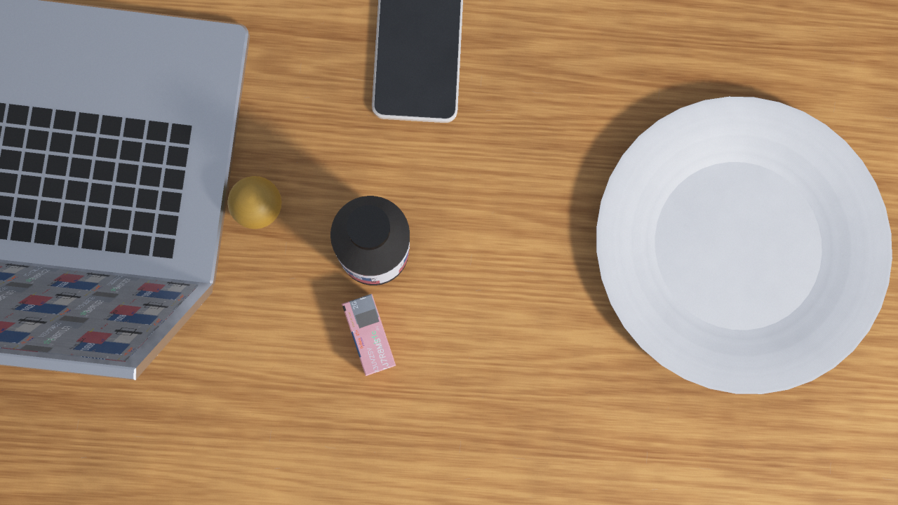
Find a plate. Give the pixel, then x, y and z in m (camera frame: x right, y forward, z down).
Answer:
(744, 245), at (0.249, 0.820, -0.006)

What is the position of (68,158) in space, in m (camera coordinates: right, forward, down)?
(-0.311, 0.792, -0.076)

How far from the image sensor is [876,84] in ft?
2.779

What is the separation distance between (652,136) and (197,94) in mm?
380

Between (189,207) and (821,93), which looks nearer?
(189,207)

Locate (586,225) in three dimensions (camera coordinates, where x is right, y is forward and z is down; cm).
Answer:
(11.6, 81.9, -2.3)

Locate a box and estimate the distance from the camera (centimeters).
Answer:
[368, 334], 77.3 centimeters

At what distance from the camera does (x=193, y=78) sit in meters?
0.806

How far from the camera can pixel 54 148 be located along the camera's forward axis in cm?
79.2

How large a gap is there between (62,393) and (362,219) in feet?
1.004

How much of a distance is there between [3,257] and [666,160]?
548 mm

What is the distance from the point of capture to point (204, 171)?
2.614 ft

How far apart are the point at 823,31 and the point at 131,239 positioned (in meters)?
0.616

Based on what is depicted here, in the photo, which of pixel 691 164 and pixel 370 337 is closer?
pixel 370 337

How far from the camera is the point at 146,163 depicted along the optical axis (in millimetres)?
795

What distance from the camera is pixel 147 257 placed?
2.579 ft

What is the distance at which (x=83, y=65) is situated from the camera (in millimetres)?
803

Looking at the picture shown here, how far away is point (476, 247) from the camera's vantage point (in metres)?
0.812
